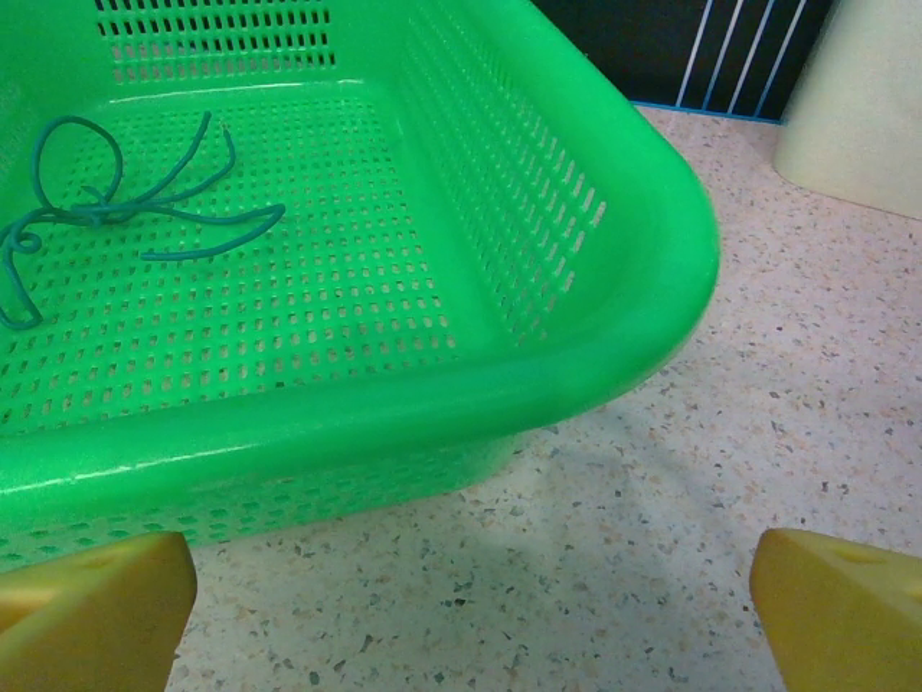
Along the tool's pointing axis, how far past the tip is the green basket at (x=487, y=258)? No need to be exact.
approx. 14 cm
